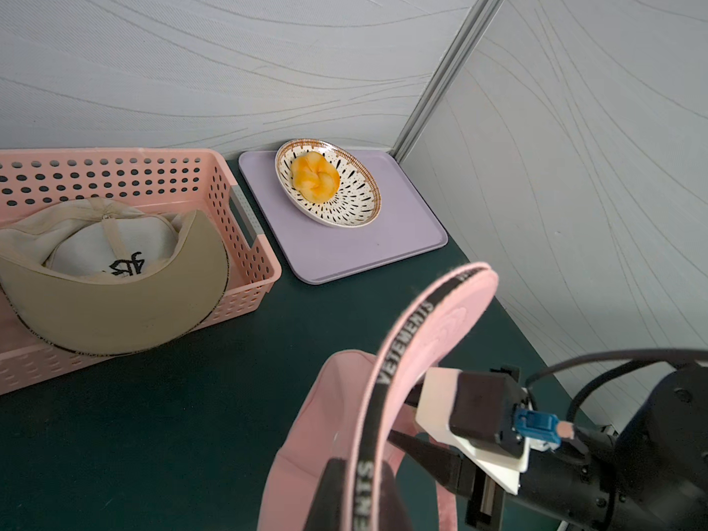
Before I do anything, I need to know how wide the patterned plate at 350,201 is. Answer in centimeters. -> about 20.4cm
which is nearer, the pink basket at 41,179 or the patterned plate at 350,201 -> the pink basket
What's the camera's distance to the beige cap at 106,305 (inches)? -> about 11.7in
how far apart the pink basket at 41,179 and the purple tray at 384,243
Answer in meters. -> about 0.479m
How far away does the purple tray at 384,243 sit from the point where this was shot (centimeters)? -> about 63.7cm
